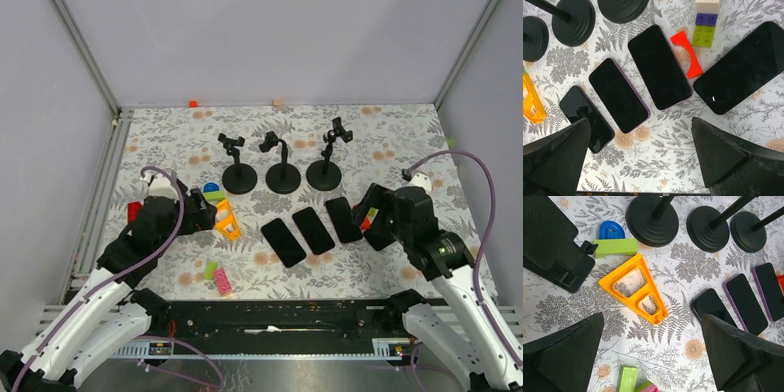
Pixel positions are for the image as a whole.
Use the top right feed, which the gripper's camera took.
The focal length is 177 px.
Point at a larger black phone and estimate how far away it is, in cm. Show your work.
Position in the image: (748, 67)
Opposite edges: (732, 48), (762, 85)
Size in pixels = sqrt((762 - 732)**2 + (85 - 48)**2) = 48 px
Physical size ~ 7.1 cm
Distance = focal length * physical size / size in pixels = 177 * 7.1 / 48 = 26.2 cm
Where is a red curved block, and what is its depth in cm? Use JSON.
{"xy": [691, 54], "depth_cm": 27.9}
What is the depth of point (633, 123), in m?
0.338
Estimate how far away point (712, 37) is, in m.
0.281
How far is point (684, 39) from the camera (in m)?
0.282
